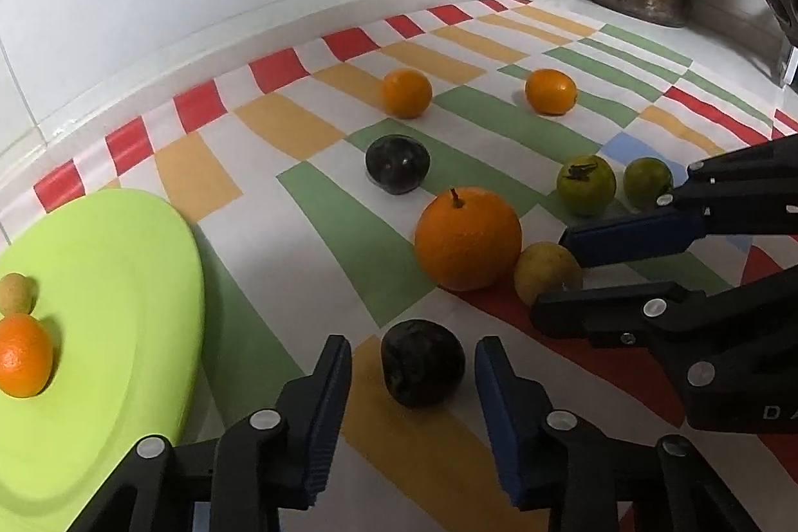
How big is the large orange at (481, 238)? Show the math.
Actual span ≈ 3.9 cm
Opposite edges: (414, 238), (521, 238)
Span in pixels = 521 − 414 = 107 px
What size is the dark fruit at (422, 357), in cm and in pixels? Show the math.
Actual span ≈ 2.7 cm
Opposite edges: (417, 319), (430, 405)
Span in pixels = √((430 − 417)² + (405 − 319)²) = 87 px
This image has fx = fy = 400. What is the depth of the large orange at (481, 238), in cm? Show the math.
Distance = focal length × actual span / span in pixels = 400 × 3.9 / 107 = 14.6 cm
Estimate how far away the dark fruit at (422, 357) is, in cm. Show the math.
Distance = focal length × actual span / span in pixels = 400 × 2.7 / 87 = 12.4 cm
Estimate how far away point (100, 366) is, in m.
0.126
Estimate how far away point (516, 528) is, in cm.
9.4
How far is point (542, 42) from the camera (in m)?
0.342
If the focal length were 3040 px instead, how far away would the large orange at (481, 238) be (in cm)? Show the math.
Distance = focal length × actual span / span in pixels = 3040 × 3.9 / 107 = 110.8 cm
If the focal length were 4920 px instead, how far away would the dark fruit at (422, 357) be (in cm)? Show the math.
Distance = focal length × actual span / span in pixels = 4920 × 2.7 / 87 = 152.7 cm
